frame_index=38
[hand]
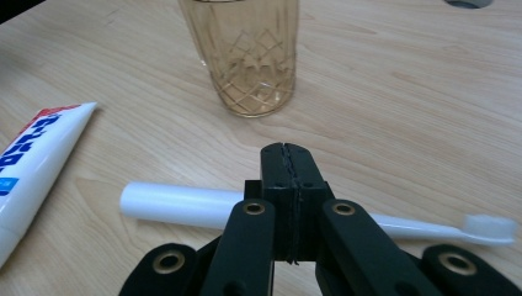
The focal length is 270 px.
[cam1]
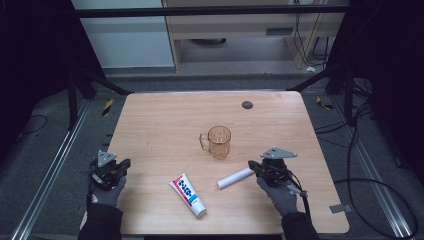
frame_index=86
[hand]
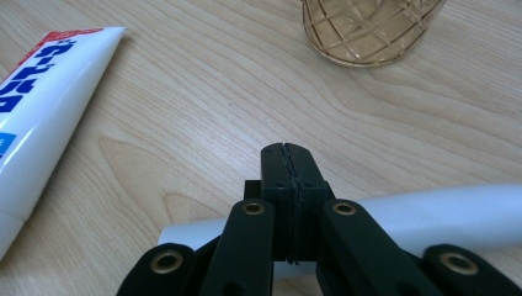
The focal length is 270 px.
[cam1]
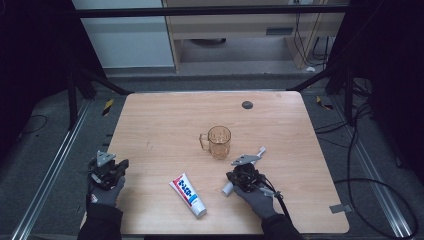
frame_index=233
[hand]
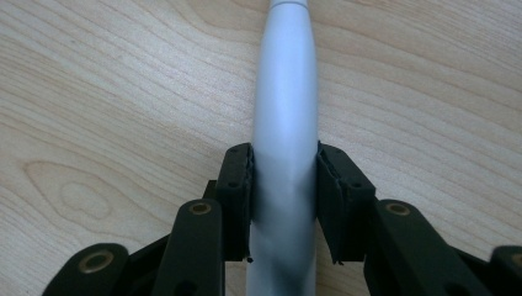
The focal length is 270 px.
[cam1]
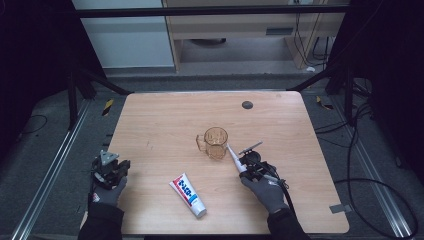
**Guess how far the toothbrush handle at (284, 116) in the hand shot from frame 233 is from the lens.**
8.5 cm

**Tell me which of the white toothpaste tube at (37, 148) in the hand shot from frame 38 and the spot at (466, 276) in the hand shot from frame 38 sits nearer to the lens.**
the spot at (466, 276) in the hand shot from frame 38

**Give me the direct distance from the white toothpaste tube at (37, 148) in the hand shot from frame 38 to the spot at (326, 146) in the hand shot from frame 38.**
22.3 cm

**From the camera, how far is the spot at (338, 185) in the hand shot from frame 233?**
7.4 cm

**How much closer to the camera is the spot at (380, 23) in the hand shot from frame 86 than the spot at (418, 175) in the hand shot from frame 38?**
5.7 cm

